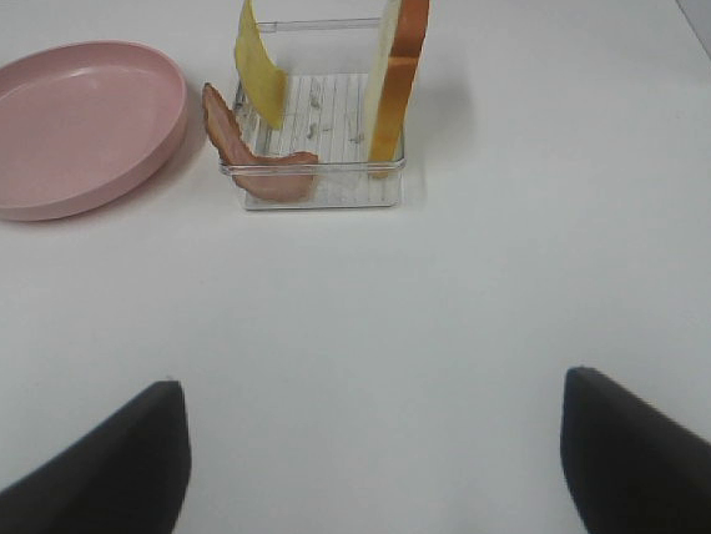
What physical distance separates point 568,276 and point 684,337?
0.256 ft

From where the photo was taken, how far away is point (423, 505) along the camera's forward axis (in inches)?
13.17

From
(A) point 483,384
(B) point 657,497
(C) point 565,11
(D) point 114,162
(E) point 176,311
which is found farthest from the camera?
(C) point 565,11

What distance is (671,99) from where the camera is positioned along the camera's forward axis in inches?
20.67

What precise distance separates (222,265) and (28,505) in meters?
0.376

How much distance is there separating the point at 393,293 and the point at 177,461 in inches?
12.38

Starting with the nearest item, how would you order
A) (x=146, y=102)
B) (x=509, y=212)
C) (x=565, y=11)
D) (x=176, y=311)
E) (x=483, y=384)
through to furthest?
(x=483, y=384) → (x=176, y=311) → (x=509, y=212) → (x=146, y=102) → (x=565, y=11)

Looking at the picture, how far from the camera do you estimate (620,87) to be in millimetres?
539

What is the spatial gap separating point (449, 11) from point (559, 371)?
412 millimetres

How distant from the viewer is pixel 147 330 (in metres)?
0.418

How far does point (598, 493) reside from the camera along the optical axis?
4.18 inches

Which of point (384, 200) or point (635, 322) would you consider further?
point (384, 200)

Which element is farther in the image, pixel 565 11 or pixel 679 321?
pixel 565 11

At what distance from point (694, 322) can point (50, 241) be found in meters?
0.451

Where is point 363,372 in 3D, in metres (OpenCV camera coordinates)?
(0.005, 0.065, 0.386)

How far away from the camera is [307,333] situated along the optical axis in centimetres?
40.7

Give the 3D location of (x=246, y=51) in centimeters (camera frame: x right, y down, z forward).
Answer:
(-8.7, -17.2, 50.0)

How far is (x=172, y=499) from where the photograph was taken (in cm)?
11.1

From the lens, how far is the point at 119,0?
26.83 inches

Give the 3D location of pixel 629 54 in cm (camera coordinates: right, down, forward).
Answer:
(25.1, -19.5, 56.8)

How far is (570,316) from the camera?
400 millimetres

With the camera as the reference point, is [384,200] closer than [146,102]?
Yes

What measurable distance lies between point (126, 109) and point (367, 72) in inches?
8.58
